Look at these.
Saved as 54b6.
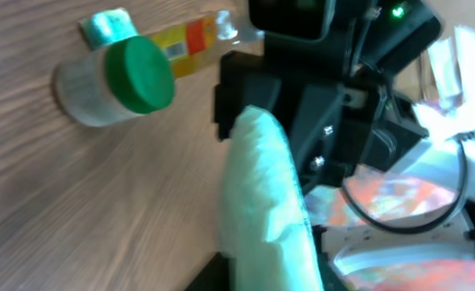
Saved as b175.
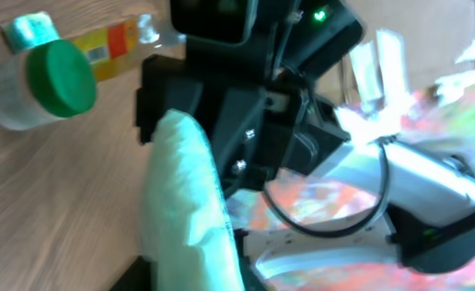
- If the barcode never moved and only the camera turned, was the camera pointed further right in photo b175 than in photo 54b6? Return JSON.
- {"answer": "yes"}
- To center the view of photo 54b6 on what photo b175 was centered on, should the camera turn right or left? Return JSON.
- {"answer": "right"}
